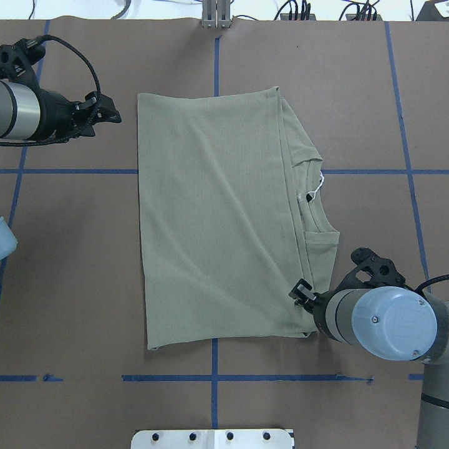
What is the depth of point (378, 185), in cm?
89.2
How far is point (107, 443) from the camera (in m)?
0.72
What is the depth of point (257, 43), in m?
1.02
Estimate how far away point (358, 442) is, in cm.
72.8
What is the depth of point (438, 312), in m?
0.48
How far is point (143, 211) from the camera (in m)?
0.86
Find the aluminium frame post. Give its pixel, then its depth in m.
(215, 14), 0.990 m
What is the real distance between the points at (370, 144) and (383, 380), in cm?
47.4
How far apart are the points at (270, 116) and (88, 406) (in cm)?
66.2
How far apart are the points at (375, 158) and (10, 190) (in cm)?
75.5
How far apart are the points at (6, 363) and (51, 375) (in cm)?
8.2
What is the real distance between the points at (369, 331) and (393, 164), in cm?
53.9
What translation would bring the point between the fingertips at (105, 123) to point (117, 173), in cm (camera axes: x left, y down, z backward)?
1.0, 7.2, -12.6
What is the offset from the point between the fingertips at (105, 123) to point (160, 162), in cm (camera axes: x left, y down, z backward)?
-7.9, 5.1, -12.2
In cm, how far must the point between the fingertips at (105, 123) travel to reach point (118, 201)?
16.7
